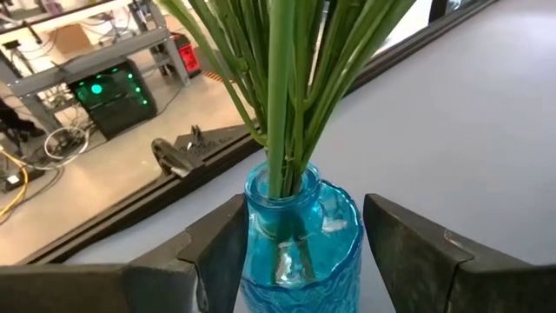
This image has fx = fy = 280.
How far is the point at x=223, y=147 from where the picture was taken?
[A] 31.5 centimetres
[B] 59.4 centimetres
A
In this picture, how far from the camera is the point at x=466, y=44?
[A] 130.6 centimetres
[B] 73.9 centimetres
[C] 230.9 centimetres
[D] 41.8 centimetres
D
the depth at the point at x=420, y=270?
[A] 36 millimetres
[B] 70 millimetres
B
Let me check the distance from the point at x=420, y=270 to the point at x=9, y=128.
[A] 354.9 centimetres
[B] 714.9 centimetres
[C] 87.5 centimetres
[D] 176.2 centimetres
A
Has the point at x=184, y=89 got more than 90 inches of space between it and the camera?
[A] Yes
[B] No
A
